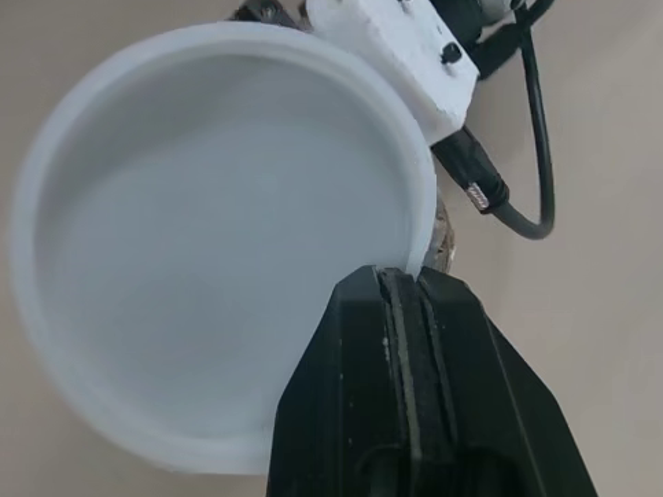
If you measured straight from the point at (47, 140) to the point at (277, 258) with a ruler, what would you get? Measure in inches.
1.7 in.
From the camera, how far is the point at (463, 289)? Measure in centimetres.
8.1 cm.
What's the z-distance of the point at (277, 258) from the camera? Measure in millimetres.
104 mm.
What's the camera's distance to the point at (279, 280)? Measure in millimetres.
103 mm.
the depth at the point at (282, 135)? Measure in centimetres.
10.1 cm.
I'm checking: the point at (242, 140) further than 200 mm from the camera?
No.
